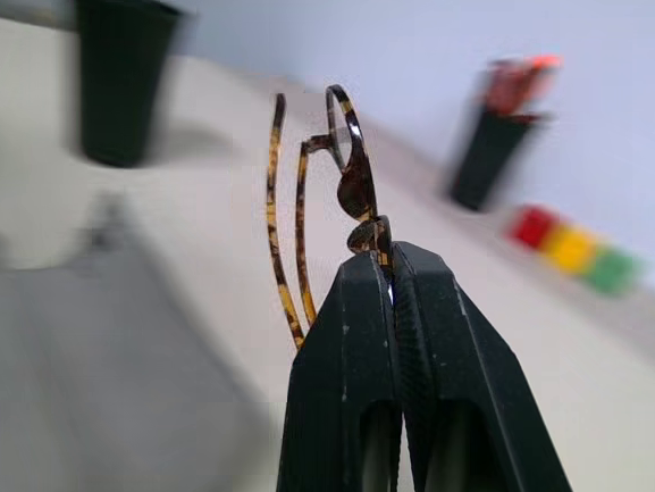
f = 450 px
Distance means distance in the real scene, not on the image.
The vector from the spot at (x=82, y=101) to the spot at (x=119, y=286) has a length of 179 mm.
Checking the spot at (x=82, y=101) against the spot at (x=488, y=103), the farther from the camera turns out to be the spot at (x=488, y=103).
The estimated depth of the spot at (x=615, y=292) from the camera is 469 mm.
